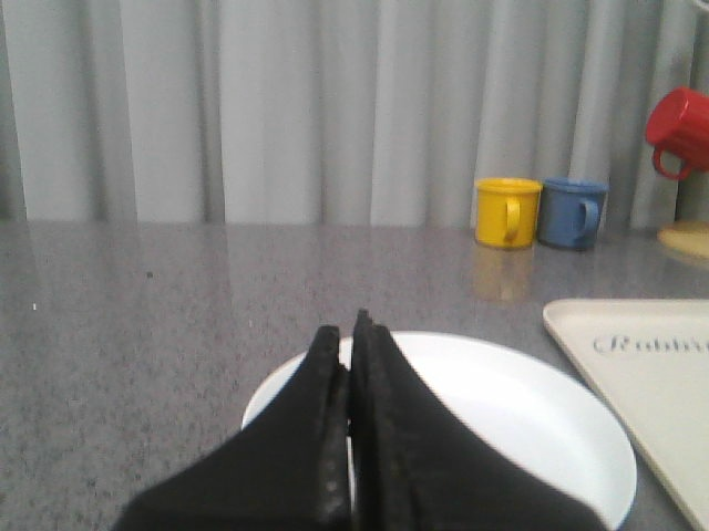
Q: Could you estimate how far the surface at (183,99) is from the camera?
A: The camera is 27.1 in from the surface at (183,99).
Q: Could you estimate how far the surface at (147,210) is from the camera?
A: The camera is 28.6 in from the surface at (147,210).
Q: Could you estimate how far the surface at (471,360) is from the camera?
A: The camera is 13.6 in from the surface at (471,360).
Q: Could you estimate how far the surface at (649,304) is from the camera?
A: The camera is 16.8 in from the surface at (649,304).
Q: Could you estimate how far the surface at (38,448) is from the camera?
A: The camera is 10.8 in from the surface at (38,448).
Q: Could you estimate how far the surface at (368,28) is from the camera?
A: The camera is 26.5 in from the surface at (368,28).
